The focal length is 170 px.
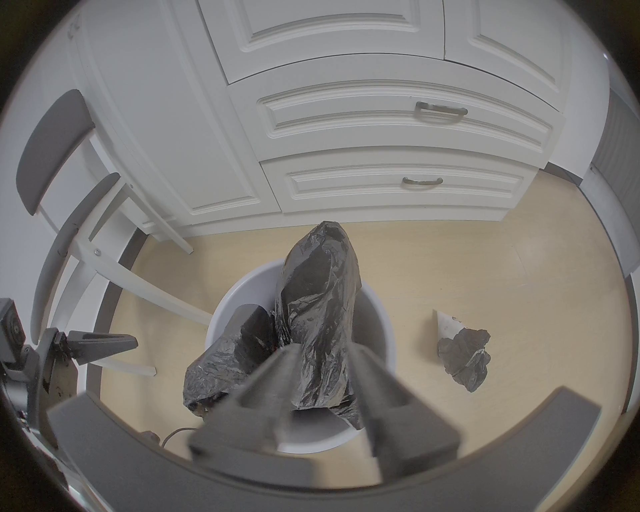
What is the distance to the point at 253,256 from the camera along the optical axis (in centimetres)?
55.8

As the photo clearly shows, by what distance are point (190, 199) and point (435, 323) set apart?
80.1cm

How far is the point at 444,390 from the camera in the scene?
10.64 inches

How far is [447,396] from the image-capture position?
0.857 ft

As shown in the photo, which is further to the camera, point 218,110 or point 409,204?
point 409,204

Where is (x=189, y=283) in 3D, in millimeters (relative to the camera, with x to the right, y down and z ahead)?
(-488, 100, 552)

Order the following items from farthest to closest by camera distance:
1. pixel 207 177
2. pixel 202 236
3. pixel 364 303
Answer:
pixel 202 236 → pixel 207 177 → pixel 364 303

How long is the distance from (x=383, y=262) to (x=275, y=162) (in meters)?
0.383

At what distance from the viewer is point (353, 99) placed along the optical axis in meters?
0.241

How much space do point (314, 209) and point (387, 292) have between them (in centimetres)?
31.2

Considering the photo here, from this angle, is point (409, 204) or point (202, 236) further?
point (202, 236)

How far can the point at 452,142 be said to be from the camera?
27.1 cm

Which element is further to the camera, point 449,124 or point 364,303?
point 449,124

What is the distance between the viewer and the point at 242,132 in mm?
307

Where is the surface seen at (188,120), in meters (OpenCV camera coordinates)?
(-0.297, -0.307, 0.265)

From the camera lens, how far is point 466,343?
214mm

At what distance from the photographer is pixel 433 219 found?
50.5 cm

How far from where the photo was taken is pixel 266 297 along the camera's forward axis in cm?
25.4

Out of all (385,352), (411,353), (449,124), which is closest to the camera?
(385,352)

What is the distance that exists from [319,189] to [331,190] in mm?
32

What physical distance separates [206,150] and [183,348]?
575 mm

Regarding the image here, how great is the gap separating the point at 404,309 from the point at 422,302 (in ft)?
0.167

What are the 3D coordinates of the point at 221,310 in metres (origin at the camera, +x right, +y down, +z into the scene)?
(-0.132, 0.073, 0.209)
